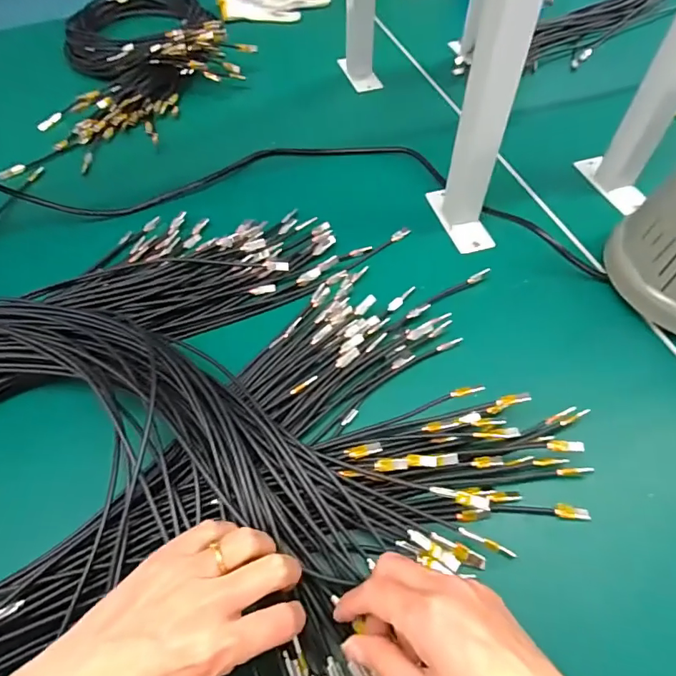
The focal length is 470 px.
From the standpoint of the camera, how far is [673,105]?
445mm

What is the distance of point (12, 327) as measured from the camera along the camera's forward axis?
382 millimetres

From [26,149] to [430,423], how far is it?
123.6 centimetres

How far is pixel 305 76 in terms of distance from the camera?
2.283ft

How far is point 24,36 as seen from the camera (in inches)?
48.67

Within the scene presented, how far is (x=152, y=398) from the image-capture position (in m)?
0.34

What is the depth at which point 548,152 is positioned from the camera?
58.8 centimetres

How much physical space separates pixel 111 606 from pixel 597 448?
0.35m

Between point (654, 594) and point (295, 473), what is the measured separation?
0.26m

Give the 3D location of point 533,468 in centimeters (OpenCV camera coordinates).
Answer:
(14.5, 9.6, 35.1)

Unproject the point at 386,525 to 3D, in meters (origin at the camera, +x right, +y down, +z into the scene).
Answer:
(0.034, 0.130, 0.327)

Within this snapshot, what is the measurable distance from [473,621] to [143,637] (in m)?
0.16

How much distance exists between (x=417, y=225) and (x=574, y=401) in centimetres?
23.7

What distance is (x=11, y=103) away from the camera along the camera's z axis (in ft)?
3.70

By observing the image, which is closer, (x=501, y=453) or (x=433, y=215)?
(x=501, y=453)

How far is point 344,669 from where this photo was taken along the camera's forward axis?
0.916ft

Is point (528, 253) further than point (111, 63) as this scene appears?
No

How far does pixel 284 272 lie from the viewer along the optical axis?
0.46 metres

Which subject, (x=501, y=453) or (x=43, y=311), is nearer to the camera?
(x=501, y=453)

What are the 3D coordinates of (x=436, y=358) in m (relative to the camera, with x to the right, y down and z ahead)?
(0.087, 0.017, 0.413)

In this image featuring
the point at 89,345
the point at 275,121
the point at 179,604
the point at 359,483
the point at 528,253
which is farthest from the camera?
the point at 275,121

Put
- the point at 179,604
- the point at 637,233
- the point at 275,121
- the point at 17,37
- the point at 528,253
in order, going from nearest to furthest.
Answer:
1. the point at 179,604
2. the point at 637,233
3. the point at 528,253
4. the point at 275,121
5. the point at 17,37

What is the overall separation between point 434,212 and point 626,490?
1.051 ft
